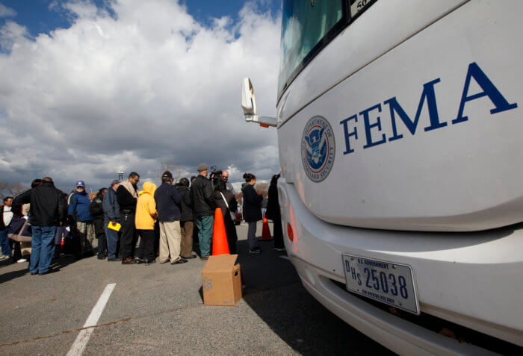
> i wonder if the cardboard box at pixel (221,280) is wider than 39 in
no
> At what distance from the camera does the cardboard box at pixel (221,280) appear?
The camera is 3614 mm from the cardboard box at pixel (221,280).
